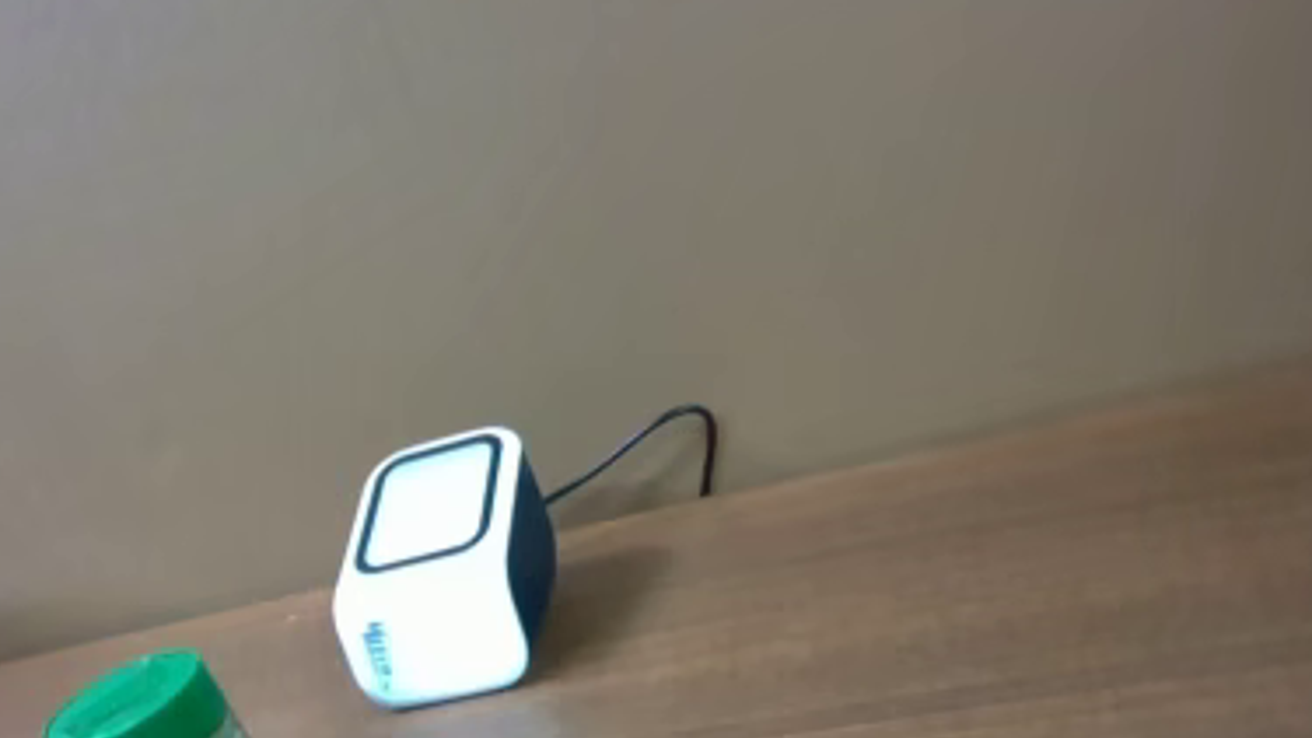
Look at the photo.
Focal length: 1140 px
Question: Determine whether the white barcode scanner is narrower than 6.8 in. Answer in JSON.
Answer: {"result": true}

